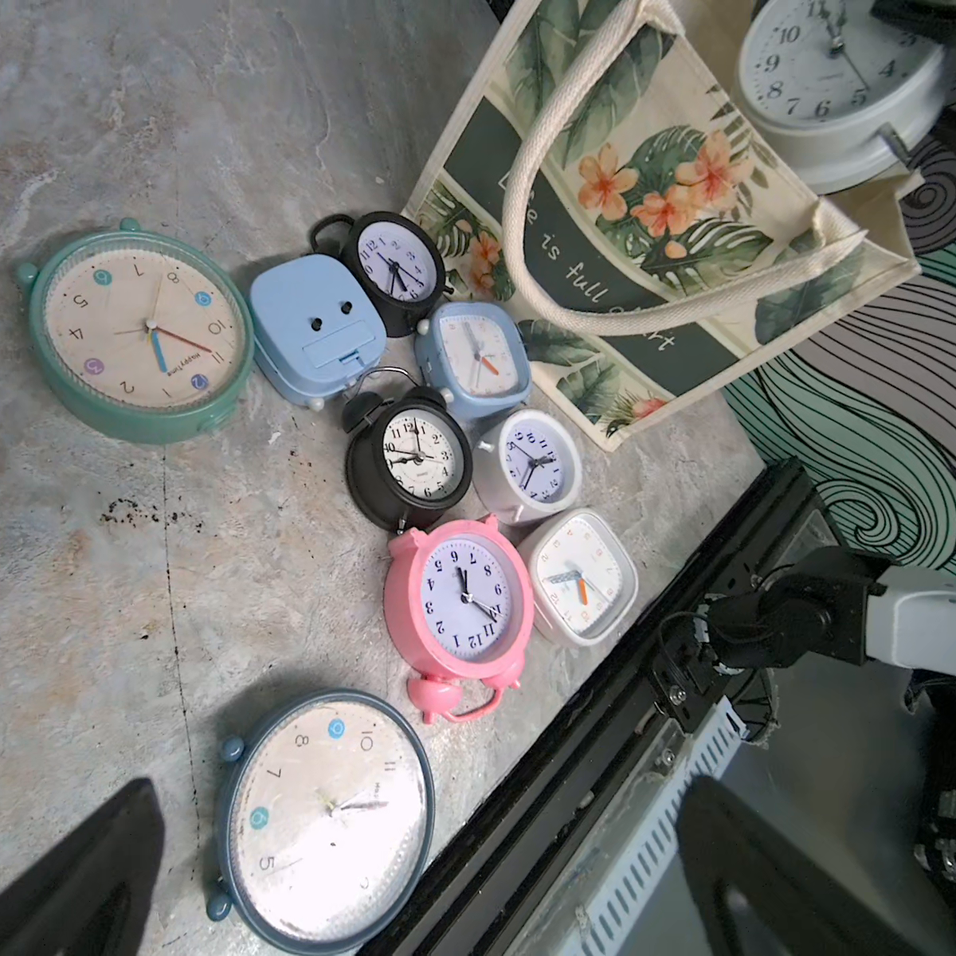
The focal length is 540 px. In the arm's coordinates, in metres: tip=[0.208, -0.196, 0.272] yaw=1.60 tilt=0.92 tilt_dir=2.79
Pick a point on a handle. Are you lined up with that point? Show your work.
Handle: at (566, 97)
Where the gripper would land, going straight down: (227, 730)
Gap right in the image: about 0.128 m
Gap up in the image: about 0.328 m
Image right, in the arm's axes = (cos(yaw), sin(yaw)) = (cos(1.60), sin(1.60)) = (-0.029, 1.000)
Image up, in the arm's axes = (-sin(yaw), cos(yaw)) = (-1.000, -0.029)
Move = gap right * image right + gap up * image up = 0.128 * (-0.029, 1.000) + 0.328 * (-1.000, -0.029) = (-0.332, 0.118) m
Target = tip + move = (0.208, -0.196) + (-0.332, 0.118) = (-0.124, -0.078) m
Distance to move = sqrt((-0.332)^2 + 0.118^2) = 0.352 m
Lined up (within 0.02 m)? 0.352 >= 0.02, so no
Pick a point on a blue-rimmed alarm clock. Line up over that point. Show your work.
Blue-rimmed alarm clock: at (470, 353)
Where the gripper would land, going straight down: (227, 730)
Gap right in the image: about 0.160 m
Gap up in the image: about 0.274 m
Image right, in the arm's axes = (cos(yaw), sin(yaw)) = (cos(1.60), sin(1.60)) = (-0.029, 1.000)
Image up, in the arm's axes = (-sin(yaw), cos(yaw)) = (-1.000, -0.029)
Move = gap right * image right + gap up * image up = 0.160 * (-0.029, 1.000) + 0.274 * (-1.000, -0.029) = (-0.279, 0.152) m
Target = tip + move = (0.208, -0.196) + (-0.279, 0.152) = (-0.071, -0.044) m
Distance to move = sqrt((-0.279)^2 + 0.152^2) = 0.318 m
Lined up before moving (within 0.02 m)? 0.318 >= 0.02, so no
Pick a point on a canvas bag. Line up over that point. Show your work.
Canvas bag: at (688, 264)
Where the gripper would land, going straight down: (227, 730)
Gap right in the image: about 0.245 m
Gap up in the image: about 0.276 m
Image right, in the arm's axes = (cos(yaw), sin(yaw)) = (cos(1.60), sin(1.60)) = (-0.029, 1.000)
Image up, in the arm's axes = (-sin(yaw), cos(yaw)) = (-1.000, -0.029)
Move = gap right * image right + gap up * image up = 0.245 * (-0.029, 1.000) + 0.276 * (-1.000, -0.029) = (-0.283, 0.237) m
Target = tip + move = (0.208, -0.196) + (-0.283, 0.237) = (-0.075, 0.041) m
Distance to move = sqrt((-0.283)^2 + 0.237^2) = 0.369 m
Lined up before moving (within 0.02 m)? 0.369 >= 0.02, so no
